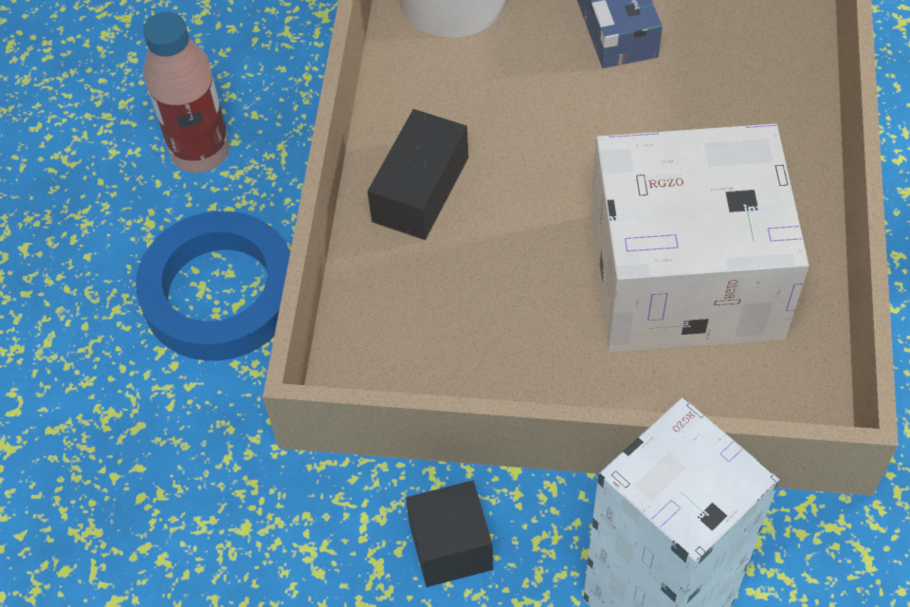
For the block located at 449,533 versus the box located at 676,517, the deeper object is the block.
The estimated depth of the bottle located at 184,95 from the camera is 105 centimetres.
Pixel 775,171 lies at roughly 99 centimetres from the camera.
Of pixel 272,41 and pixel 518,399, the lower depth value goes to pixel 518,399.
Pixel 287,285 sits 99 centimetres from the camera.
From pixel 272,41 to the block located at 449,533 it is 48 centimetres.
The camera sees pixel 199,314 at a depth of 106 centimetres.
